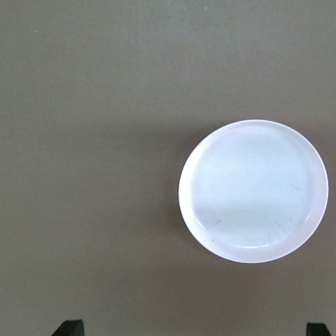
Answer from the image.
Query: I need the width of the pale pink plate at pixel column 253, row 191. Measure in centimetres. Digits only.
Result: 18.6
